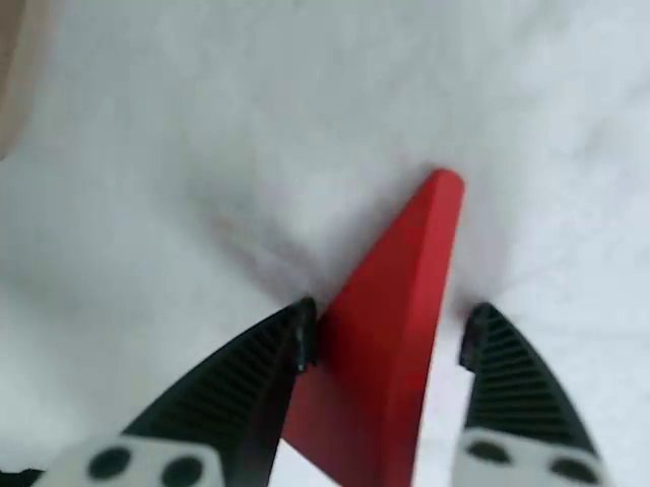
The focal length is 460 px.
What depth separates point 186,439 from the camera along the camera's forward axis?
0.266 ft

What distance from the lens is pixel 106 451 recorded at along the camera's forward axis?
0.07 metres

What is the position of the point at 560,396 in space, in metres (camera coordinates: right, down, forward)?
(0.044, 0.030, 0.091)

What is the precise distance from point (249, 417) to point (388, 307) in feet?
0.14

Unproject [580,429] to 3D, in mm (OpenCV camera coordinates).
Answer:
(44, 34, 83)

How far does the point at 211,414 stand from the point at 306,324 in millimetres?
39

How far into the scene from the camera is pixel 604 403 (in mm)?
146

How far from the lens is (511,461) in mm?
74

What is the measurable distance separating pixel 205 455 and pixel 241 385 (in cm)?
2.1

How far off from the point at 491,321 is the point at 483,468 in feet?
0.15

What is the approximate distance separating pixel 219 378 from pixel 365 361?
38 millimetres

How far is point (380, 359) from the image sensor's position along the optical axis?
0.11 metres

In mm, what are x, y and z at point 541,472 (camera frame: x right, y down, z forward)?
(32, 36, 72)

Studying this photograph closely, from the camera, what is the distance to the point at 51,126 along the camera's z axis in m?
0.11

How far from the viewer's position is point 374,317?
116 mm

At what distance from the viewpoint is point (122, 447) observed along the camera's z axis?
0.08 m

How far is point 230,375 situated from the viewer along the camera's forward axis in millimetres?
96
